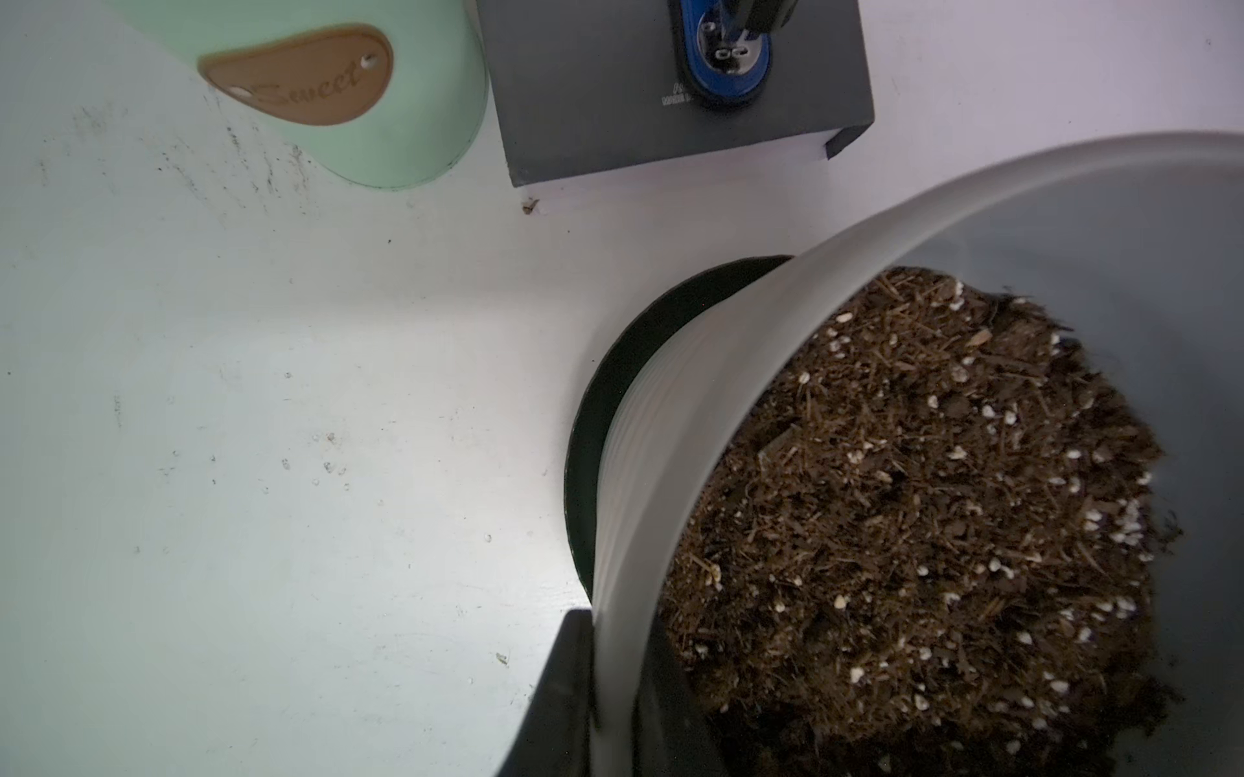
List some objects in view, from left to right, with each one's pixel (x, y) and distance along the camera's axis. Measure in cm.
mint green pot: [429, 113], 18.8 cm
dark gray metal box: [580, 87], 19.1 cm
brown potting soil: [926, 548], 15.0 cm

